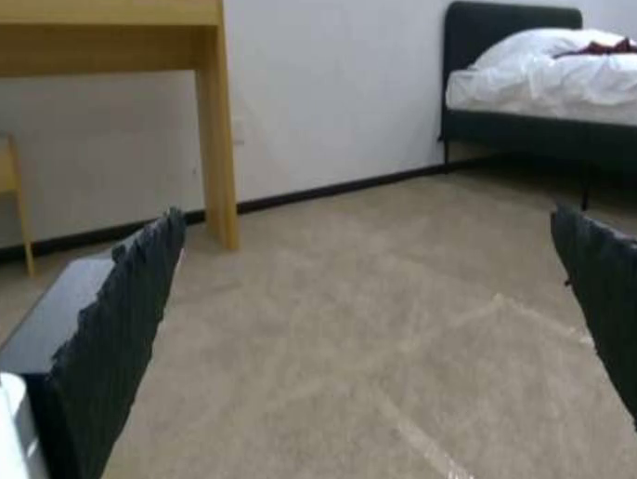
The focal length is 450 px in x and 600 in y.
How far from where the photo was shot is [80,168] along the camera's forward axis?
199.1cm

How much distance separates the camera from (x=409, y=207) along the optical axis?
7.681 feet

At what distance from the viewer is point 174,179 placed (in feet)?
7.17

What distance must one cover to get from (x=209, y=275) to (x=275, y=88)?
0.97 m

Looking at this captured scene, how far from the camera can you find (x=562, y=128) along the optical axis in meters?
2.24

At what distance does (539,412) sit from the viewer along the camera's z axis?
956 millimetres

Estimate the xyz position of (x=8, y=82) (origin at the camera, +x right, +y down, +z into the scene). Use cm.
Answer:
(-122.5, -46.8, 182.3)

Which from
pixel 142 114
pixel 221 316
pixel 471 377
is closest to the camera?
pixel 471 377

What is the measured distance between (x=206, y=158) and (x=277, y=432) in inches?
51.77

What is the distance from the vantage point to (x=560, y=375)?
1.06 m

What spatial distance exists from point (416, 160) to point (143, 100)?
1631 mm

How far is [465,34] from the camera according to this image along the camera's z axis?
9.451ft

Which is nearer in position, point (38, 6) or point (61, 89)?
point (38, 6)

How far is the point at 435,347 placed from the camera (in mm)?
1197

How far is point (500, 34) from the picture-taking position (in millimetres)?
3003

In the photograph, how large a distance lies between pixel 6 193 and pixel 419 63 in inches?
86.71

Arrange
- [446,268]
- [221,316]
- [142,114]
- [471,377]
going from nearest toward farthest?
[471,377] < [221,316] < [446,268] < [142,114]

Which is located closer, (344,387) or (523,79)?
(344,387)

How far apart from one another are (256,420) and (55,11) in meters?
1.26

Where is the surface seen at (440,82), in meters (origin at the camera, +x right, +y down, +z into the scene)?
(0.794, -0.762, 2.878)

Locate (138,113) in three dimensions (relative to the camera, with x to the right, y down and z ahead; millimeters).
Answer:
(-812, -429, 2076)

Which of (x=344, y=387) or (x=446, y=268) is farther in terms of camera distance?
(x=446, y=268)

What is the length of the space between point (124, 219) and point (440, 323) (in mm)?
1488
